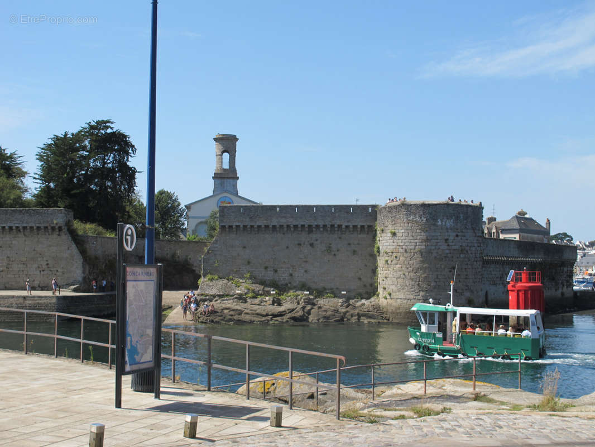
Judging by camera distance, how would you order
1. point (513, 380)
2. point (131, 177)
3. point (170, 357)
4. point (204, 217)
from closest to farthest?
point (170, 357)
point (513, 380)
point (131, 177)
point (204, 217)

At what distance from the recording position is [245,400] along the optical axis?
31.9 ft

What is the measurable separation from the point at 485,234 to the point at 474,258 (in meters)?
24.7

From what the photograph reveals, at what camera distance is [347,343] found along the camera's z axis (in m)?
27.5

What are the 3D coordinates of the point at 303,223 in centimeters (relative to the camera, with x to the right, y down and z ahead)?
(36, 2, 3888)

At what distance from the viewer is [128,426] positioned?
7938mm

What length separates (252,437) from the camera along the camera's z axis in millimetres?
7605

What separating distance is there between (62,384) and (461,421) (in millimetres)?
6340

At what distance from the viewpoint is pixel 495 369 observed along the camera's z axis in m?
22.9

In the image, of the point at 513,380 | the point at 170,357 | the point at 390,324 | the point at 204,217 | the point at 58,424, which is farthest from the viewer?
the point at 204,217

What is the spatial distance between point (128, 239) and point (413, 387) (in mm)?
8843

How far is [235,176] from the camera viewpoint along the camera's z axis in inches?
2795

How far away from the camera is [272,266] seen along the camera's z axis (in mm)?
38969

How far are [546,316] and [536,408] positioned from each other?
112 ft

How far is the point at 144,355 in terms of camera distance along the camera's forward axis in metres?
9.30

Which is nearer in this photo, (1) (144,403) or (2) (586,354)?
(1) (144,403)

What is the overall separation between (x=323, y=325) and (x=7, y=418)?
85.8 feet

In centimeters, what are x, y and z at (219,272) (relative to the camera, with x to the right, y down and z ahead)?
(-481, 303, 3906)

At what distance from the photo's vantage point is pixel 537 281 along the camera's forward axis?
107ft

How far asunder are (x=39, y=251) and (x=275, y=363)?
22391mm

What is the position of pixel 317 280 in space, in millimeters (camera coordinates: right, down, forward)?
(1235, 3468, 38625)

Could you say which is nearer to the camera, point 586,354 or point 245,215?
point 586,354

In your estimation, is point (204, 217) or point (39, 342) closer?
point (39, 342)
